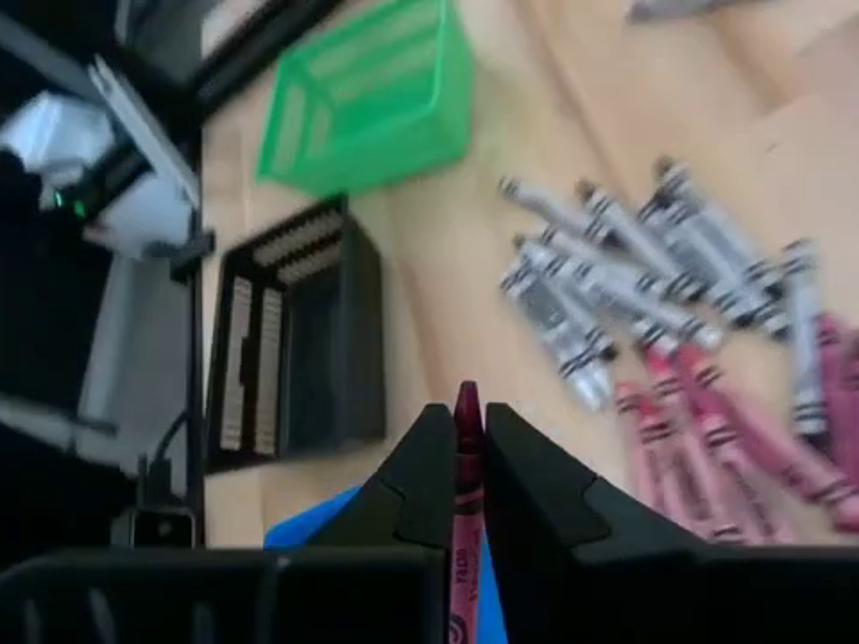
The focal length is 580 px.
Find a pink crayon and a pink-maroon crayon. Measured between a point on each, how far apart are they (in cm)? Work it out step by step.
Pink crayon: at (697, 471), depth ≈ 22.7 cm
Pink-maroon crayon: at (784, 457), depth ≈ 21.3 cm
Offset across the image ≈ 2.7 cm
Depth offset = 22.7 − 21.3 = 1.4 cm
Total distance = √(offset across the image² + depth offset²) = √(2.7² + 1.4²) = 3.0 cm
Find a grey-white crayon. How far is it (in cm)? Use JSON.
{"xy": [605, 208], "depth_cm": 29.5}
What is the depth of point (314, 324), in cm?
39.7
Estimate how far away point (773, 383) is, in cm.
23.2
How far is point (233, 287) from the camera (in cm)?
38.3
